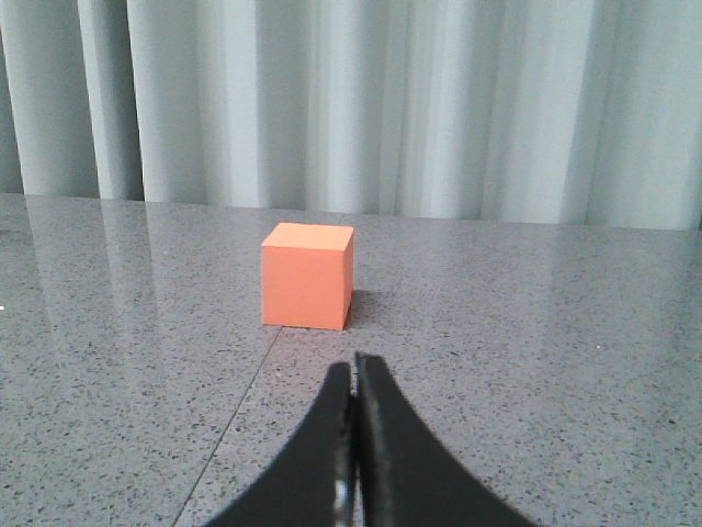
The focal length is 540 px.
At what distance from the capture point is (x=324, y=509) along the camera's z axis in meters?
0.06

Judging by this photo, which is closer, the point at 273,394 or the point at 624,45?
the point at 273,394

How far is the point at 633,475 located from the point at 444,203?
0.48 m

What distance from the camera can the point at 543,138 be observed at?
0.67 m

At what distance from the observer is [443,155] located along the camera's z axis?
27.03 inches

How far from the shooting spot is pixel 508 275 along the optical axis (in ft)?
1.68

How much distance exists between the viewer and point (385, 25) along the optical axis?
2.162ft

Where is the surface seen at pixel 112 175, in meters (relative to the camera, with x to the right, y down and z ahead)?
(-0.323, -0.104, 0.747)

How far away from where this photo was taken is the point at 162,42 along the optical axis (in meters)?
0.69

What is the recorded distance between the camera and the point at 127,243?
0.58 m

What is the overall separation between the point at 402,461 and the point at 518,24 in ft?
2.21

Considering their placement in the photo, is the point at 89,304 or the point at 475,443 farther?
the point at 89,304

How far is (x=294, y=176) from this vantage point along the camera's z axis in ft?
2.45

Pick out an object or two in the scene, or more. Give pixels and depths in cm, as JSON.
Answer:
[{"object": "orange cube", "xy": [308, 275], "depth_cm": 38.5}]

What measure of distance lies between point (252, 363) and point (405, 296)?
160mm

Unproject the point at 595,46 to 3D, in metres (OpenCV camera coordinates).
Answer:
(0.283, -0.233, 0.623)

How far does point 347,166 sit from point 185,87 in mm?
239

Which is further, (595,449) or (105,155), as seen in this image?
(105,155)
